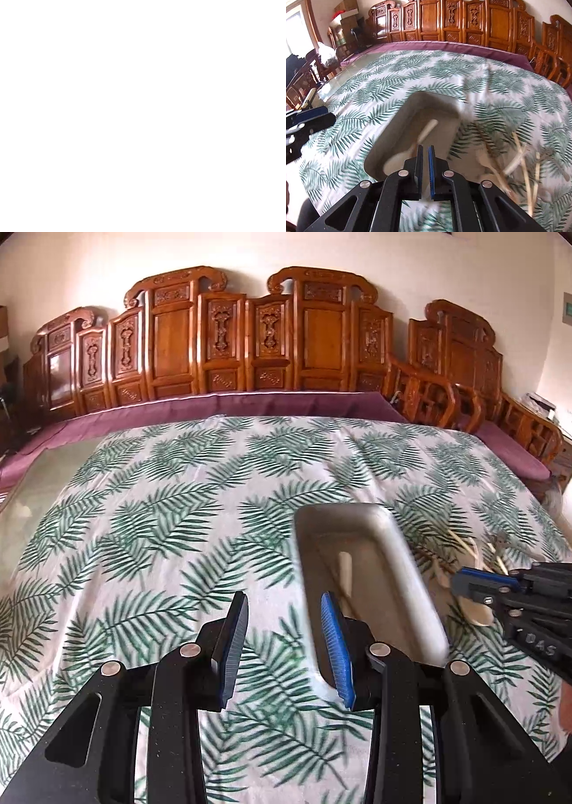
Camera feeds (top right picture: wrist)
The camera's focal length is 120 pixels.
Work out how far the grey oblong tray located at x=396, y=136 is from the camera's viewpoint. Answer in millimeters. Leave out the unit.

253

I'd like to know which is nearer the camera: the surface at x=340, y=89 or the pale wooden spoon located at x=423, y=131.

pale wooden spoon located at x=423, y=131

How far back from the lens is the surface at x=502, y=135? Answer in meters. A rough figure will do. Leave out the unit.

0.24

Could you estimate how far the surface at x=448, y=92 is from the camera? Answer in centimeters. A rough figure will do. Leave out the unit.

35

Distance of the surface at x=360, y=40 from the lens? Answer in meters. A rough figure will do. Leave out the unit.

1.27

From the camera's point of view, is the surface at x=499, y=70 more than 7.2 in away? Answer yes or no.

Yes.

